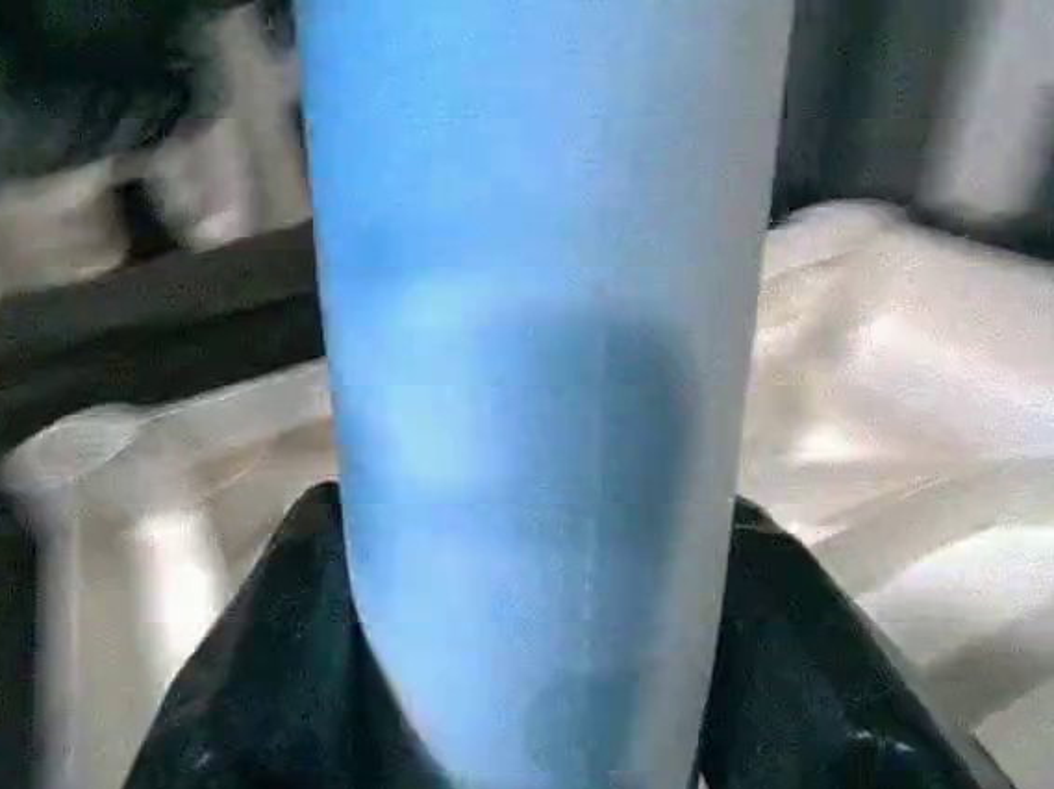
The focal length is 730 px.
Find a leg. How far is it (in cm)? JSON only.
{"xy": [534, 369], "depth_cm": 6.1}
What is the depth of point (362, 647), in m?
0.08
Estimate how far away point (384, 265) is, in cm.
6.2
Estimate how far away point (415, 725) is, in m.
0.08
